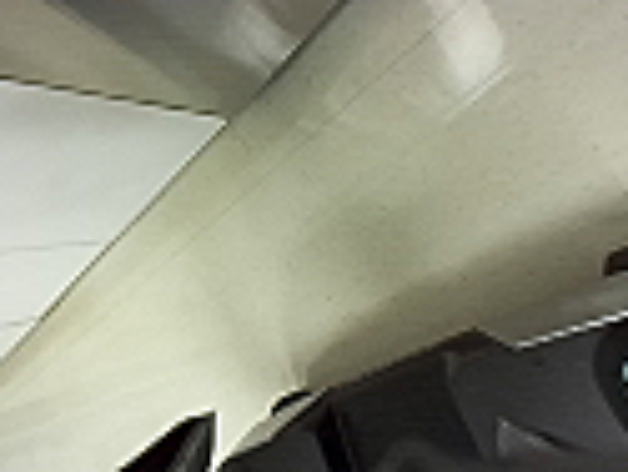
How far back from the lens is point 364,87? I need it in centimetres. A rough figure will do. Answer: Point 364,87 sits about 81 centimeters away.
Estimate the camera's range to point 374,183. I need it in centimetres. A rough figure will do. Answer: Depth: 82 centimeters.
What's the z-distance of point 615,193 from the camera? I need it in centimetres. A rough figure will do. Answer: Estimated at 64 centimeters.
